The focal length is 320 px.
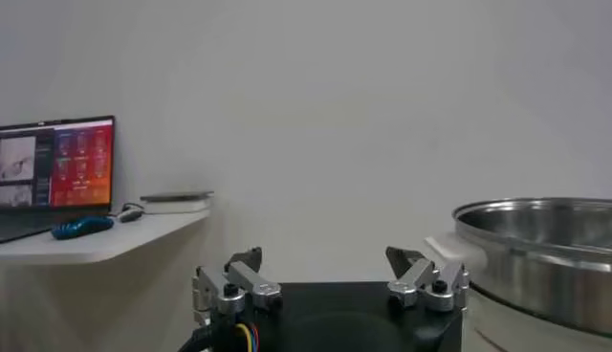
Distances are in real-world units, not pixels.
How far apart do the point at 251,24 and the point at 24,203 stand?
2.252 feet

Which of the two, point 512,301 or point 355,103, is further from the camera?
point 355,103

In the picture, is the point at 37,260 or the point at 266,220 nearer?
the point at 37,260

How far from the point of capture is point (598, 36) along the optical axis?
23.72 inches

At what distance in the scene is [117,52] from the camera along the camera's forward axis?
73.0 cm

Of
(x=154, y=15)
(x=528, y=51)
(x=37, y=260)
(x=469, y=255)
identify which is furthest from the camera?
(x=154, y=15)

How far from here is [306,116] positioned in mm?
684

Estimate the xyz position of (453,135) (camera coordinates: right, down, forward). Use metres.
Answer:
(0.305, -0.095, 0.650)

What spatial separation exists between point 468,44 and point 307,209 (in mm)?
474

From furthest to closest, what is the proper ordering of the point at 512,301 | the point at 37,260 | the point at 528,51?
1. the point at 528,51
2. the point at 37,260
3. the point at 512,301

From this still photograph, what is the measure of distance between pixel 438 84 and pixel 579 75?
0.872ft

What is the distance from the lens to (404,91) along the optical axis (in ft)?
2.147

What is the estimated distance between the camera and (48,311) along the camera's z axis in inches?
32.08

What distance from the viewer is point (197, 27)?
0.700 metres

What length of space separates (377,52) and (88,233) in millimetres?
638

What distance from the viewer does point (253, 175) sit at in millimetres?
710

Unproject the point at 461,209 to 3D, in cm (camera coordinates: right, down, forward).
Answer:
(22.3, 4.1, 45.1)

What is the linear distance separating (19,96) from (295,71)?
694mm

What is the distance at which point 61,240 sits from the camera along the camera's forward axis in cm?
49.6

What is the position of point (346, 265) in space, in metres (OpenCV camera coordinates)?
(0.090, 0.187, 0.701)

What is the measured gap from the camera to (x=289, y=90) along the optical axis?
685mm

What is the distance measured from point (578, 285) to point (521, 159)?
45.4cm

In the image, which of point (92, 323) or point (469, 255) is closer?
point (469, 255)
